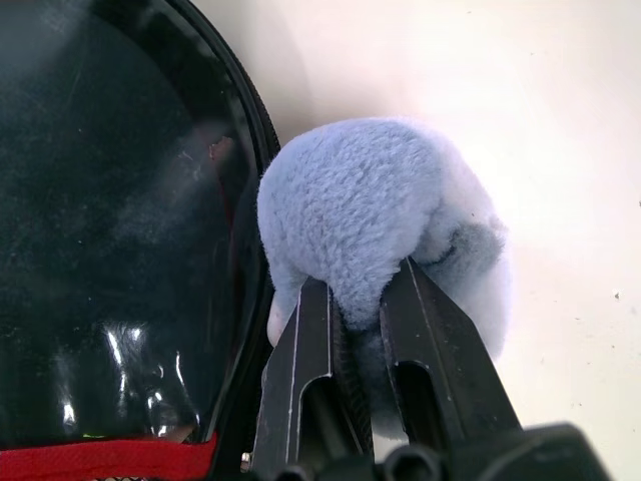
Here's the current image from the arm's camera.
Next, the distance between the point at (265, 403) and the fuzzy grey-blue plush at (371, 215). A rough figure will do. Around 39 mm.
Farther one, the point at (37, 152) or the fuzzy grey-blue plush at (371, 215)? The point at (37, 152), it's more distant.
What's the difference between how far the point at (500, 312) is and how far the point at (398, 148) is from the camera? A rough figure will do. Just about 21 mm.
